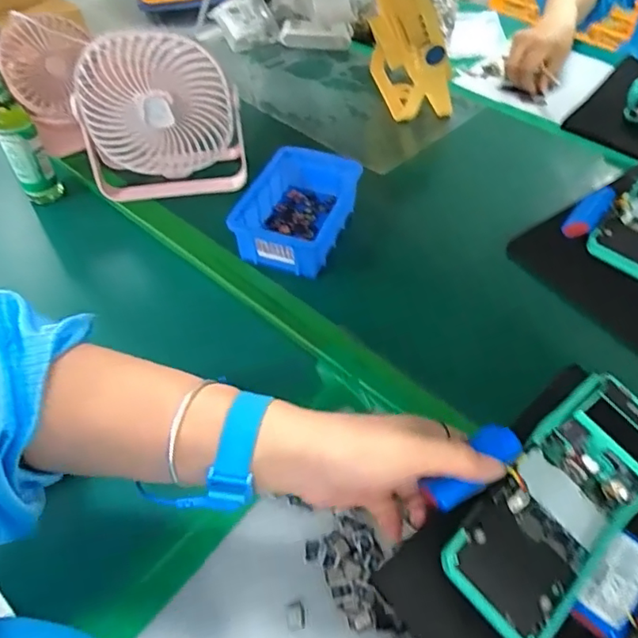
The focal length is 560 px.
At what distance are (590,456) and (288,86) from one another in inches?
25.37

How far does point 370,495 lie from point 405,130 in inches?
20.81

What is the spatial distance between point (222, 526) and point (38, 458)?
14.1cm

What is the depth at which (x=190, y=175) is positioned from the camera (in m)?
0.65

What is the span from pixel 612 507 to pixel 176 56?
1.770ft

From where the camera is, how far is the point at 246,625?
1.256 feet

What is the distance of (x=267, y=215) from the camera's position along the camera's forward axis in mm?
602

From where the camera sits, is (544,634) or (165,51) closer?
(544,634)

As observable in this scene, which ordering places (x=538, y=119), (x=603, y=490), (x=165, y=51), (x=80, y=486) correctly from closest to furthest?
(x=603, y=490)
(x=80, y=486)
(x=165, y=51)
(x=538, y=119)

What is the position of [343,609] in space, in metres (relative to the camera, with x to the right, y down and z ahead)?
(0.018, 0.197, 0.386)

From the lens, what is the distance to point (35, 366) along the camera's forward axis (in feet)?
1.03

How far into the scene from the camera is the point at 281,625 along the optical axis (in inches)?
15.05

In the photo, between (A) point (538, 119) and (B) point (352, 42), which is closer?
(A) point (538, 119)

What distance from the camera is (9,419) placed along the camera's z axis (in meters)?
0.30

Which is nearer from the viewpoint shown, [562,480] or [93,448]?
[93,448]

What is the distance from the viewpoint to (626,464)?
358 millimetres

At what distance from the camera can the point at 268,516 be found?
0.43 m

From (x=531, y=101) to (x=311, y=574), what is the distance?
72.0 centimetres

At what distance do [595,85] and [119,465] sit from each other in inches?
32.43

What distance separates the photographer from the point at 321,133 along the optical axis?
2.472 ft

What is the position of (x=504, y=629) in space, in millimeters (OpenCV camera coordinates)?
(106, 177, 318)

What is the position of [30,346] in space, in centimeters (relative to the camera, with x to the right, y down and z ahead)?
(-15.5, 1.4, 31.7)

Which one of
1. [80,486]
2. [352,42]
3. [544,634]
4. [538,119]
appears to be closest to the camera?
[544,634]
